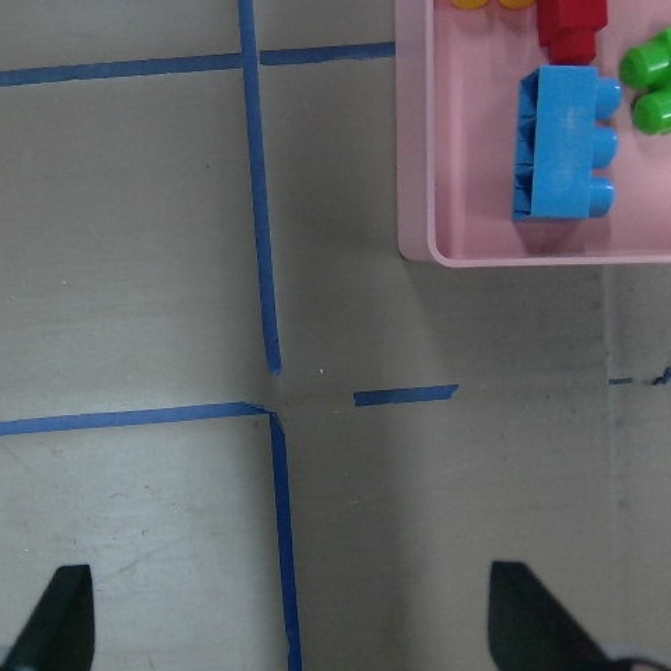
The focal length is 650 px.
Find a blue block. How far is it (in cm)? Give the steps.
Position in the image: (565, 98)
Endpoints: (562, 217), (572, 65)
Apparent span = sqrt((572 - 562)**2 + (217 - 65)**2) = 152 px
Physical span ~ 9.7 cm
Depth = focal length * physical span / apparent span = 650 * 9.7 / 152 = 41.5 cm
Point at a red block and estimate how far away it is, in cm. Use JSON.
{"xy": [565, 35], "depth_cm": 42.5}
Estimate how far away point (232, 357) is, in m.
0.460
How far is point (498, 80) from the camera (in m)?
0.446
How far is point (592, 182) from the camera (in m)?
0.426
